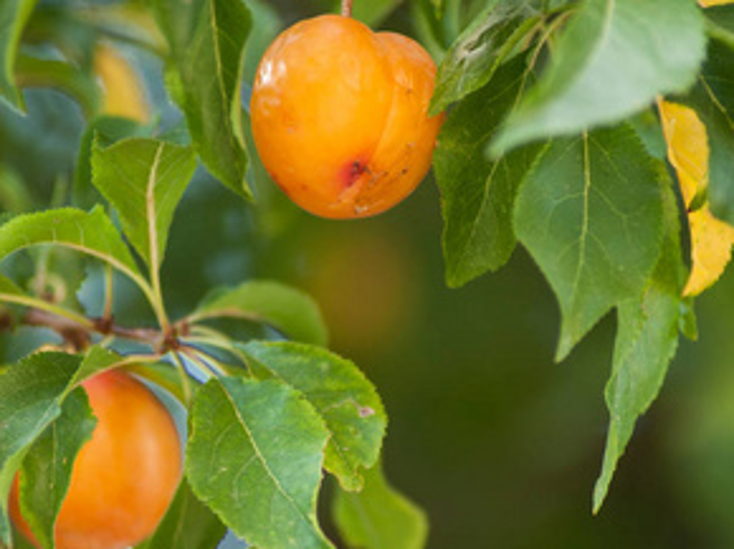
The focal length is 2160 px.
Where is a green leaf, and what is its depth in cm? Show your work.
Location: (644, 350)
Opposite edges: (596, 512), (674, 198)
Apparent span = √((674 − 596)² + (512 − 198)²) = 324 px
True span ≈ 5.1 cm
Depth = focal length × true span / apparent span = 2160 × 5.1 / 324 = 34.0 cm
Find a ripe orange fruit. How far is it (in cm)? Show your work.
Location: (345, 117)
Opposite edges: (320, 16), (370, 213)
Apparent span = √((370 − 320)² + (213 − 16)²) = 203 px
True span ≈ 3.3 cm
Depth = focal length × true span / apparent span = 2160 × 3.3 / 203 = 35.1 cm
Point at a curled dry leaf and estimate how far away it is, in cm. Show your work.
Location: (692, 188)
Opposite edges: (677, 104), (712, 284)
Apparent span = √((712 − 677)² + (284 − 104)²) = 183 px
True span ≈ 2.9 cm
Depth = focal length × true span / apparent span = 2160 × 2.9 / 183 = 34.2 cm
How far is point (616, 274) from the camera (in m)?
0.33
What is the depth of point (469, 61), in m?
0.34
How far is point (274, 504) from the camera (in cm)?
33.5
